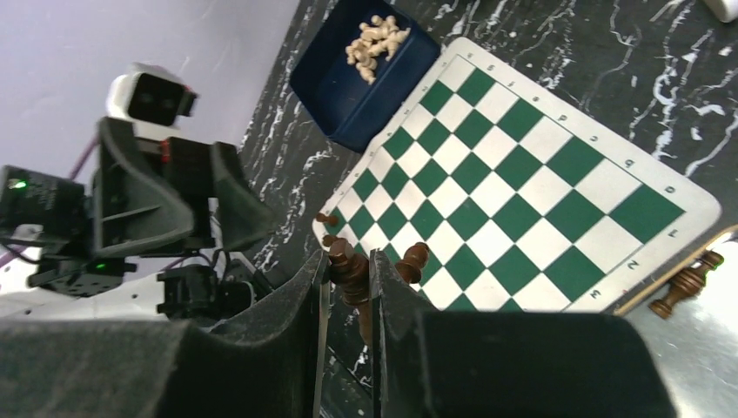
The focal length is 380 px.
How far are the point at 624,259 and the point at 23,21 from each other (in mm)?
834

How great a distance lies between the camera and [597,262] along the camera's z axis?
1.046 ft

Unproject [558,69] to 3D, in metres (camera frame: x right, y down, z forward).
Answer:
(0.190, -0.145, 0.377)

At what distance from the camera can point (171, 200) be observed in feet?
0.78

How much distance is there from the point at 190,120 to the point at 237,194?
0.54 metres

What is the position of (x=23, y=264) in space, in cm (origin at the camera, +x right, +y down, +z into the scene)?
(-34.5, 5.1, 37.2)

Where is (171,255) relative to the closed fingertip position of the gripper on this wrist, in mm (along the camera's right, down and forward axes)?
(-149, 16, 146)

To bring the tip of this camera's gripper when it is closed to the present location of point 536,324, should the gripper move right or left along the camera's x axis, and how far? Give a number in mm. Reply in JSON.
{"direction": "right", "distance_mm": 23}

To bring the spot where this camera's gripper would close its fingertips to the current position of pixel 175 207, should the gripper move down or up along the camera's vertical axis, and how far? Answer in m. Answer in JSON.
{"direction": "up", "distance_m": 0.021}

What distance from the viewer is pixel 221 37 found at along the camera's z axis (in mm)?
730

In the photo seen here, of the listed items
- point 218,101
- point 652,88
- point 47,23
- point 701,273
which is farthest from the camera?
point 218,101

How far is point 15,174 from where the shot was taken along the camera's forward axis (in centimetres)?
28.4

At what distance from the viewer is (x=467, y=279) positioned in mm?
394

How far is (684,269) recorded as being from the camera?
0.27m

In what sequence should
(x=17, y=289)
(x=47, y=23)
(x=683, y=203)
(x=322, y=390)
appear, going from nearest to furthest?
(x=322, y=390) → (x=683, y=203) → (x=17, y=289) → (x=47, y=23)

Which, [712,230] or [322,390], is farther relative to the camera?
[712,230]

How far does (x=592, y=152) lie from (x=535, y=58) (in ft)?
0.41

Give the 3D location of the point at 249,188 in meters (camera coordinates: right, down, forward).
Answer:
(-0.101, -0.020, 0.315)

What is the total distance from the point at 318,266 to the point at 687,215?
1.011ft

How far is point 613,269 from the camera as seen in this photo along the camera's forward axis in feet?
1.02

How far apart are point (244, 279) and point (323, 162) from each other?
25.6 cm

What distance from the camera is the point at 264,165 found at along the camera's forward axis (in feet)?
2.34

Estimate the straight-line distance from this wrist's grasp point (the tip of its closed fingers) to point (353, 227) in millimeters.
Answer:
370

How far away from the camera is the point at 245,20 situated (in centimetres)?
74.5

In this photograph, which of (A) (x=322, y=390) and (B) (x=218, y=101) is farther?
(B) (x=218, y=101)

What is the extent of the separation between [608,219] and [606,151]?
62 millimetres

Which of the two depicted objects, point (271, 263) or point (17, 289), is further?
point (271, 263)
